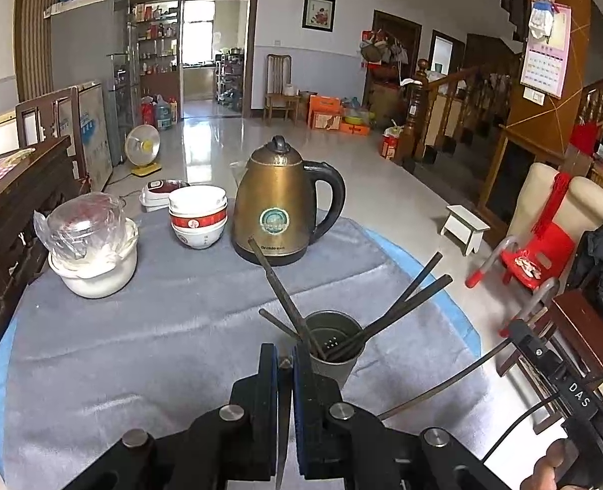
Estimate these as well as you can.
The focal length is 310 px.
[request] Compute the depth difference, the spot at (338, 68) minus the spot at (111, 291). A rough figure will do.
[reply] The spot at (338, 68) is farther by 148 in.
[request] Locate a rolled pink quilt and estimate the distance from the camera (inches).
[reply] I can't answer that: there isn't a rolled pink quilt in the photo.
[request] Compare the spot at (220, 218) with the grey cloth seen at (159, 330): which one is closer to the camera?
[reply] Should be the grey cloth seen at (159, 330).
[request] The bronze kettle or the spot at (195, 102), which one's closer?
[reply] The bronze kettle is closest.
